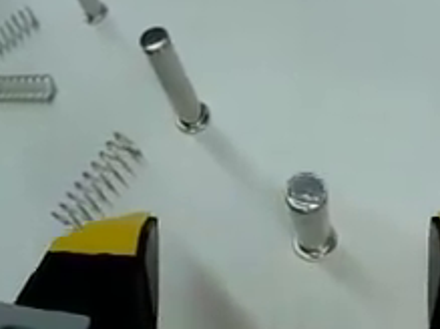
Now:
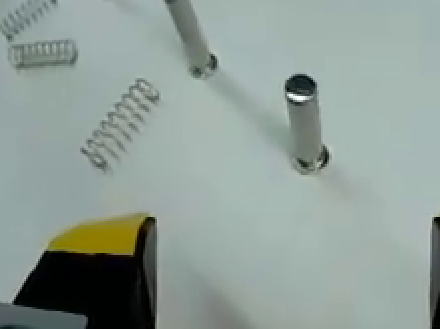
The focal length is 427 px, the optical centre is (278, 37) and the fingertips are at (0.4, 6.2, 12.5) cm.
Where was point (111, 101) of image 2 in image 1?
[88, 153]
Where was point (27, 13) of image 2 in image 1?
[5, 36]
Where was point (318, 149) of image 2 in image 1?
[322, 238]
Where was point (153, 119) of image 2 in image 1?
[135, 180]
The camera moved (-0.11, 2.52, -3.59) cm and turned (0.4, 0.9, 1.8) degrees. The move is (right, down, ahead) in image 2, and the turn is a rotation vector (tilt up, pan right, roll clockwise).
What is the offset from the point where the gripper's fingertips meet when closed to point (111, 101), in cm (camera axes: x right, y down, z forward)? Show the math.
Match in image 1: (88, 153)
Lens distortion: too large to triangulate
Estimated depth ≈ 22.5 cm
Right of the camera ≈ -9.4 cm
Down from the camera ≈ 3.6 cm
From the fingertips = (right, down, depth) - fingertips = (-9.4, 3.6, 22.5) - (0.4, 6.2, 12.5) = (-9.8, -2.6, 10.0) cm
Would the fingertips close on that exact spot? no
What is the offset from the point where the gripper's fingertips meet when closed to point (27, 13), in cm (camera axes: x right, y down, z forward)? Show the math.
Match in image 1: (5, 36)
Lens distortion: too large to triangulate
Estimated depth ≈ 28.8 cm
Right of the camera ≈ -19.4 cm
Down from the camera ≈ -1.9 cm
From the fingertips = (right, down, depth) - fingertips = (-19.4, -1.9, 28.8) - (0.4, 6.2, 12.5) = (-19.8, -8.1, 16.3) cm
Would the fingertips close on that exact spot? no
